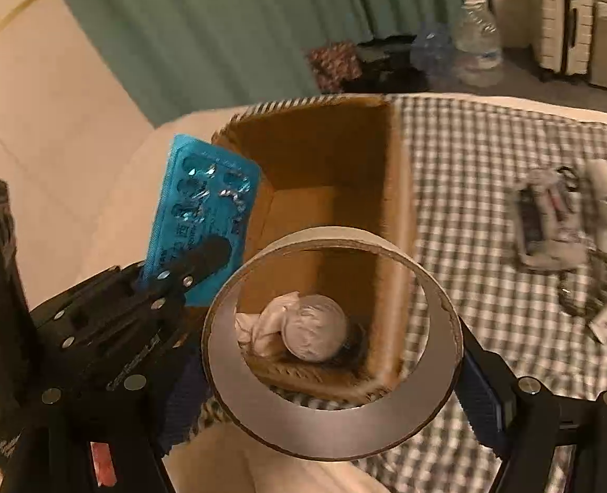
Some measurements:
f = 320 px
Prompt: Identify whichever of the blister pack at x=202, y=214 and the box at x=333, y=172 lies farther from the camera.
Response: the box

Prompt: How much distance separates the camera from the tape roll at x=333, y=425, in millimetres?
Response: 114 millimeters

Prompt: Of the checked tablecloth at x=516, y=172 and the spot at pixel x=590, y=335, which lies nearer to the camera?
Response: the spot at pixel x=590, y=335

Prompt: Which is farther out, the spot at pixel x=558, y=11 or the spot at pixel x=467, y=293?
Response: the spot at pixel x=558, y=11

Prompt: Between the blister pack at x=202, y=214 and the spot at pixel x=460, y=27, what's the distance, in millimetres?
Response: 1506 millimeters

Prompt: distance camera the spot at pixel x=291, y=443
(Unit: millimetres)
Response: 103 millimeters

